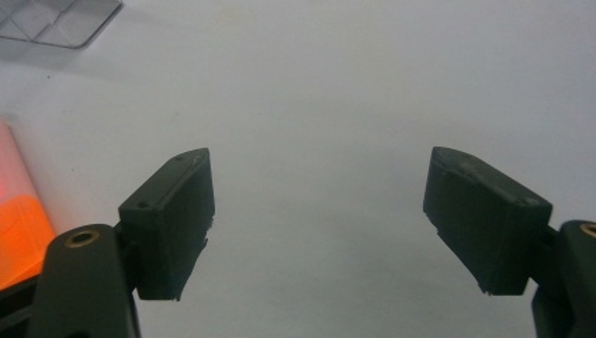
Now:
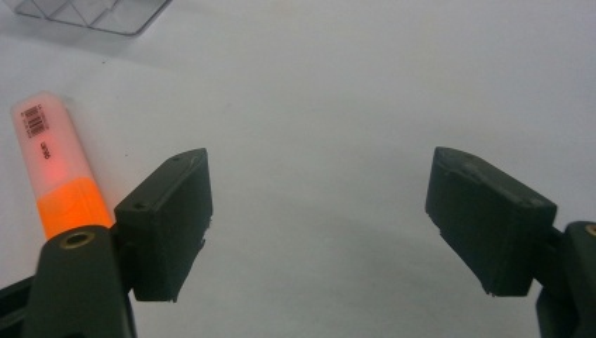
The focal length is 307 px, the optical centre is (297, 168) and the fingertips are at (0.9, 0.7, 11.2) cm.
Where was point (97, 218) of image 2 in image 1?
[38, 236]
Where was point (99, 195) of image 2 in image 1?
[42, 211]
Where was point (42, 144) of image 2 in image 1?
out of view
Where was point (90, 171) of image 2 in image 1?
[33, 188]
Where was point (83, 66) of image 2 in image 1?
[27, 82]
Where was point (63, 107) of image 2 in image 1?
[6, 125]
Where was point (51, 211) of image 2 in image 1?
out of view
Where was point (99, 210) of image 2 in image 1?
[41, 227]
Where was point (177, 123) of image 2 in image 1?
[127, 134]
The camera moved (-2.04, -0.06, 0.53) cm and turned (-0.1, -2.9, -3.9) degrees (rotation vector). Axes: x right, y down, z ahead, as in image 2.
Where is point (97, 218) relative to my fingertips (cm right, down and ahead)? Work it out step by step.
In image 1: (38, 236)
Lens distortion: small
Without the rotation = (38, 236) rotated by (0.1, 2.9, 3.9) degrees = (60, 216)
Parallax in x = 60 - 97 = -37 px
Pixels from centre = 60 - 297 = -237 px
Depth = (focal length * move right - pixels from centre * move ahead) / parallax = (307 * (-2.04) - (-237) * 0.53) / (-37) = (-626.28 - (-125.61)) / (-37) = -500.67 / (-37) = 13.5 cm
Right of the camera = (x - centre x) * depth / focal length = (97 - 297) * 13.5 / 307 = -8.8 cm
Down from the camera = (y - centre y) * depth / focal length = (218 - 168) * 13.5 / 307 = 2.2 cm
Offset = (right, down, depth) - fingertips = (-8.8, 2.2, 13.5) - (0.9, 0.7, 11.2) = (-9.7, 1.5, 2.3) cm
Would closing now pinch that exact spot? no
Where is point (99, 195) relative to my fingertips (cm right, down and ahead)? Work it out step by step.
In image 1: (42, 211)
Lens distortion: small
Without the rotation = (42, 211) rotated by (0.1, 2.9, 3.9) degrees = (65, 193)
Parallax in x = 65 - 99 = -34 px
Pixels from centre = 65 - 297 = -232 px
Depth = (focal length * move right - pixels from centre * move ahead) / parallax = (307 * (-2.04) - (-232) * 0.53) / (-34) = (-626.28 - (-122.96)) / (-34) = -503.32 / (-34) = 14.8 cm
Right of the camera: about -9.7 cm
Down from the camera: about 1.3 cm
Offset = (right, down, depth) - fingertips = (-9.7, 1.3, 14.8) - (0.9, 0.7, 11.2) = (-10.6, 0.6, 3.6) cm
Would closing now pinch that exact spot? no
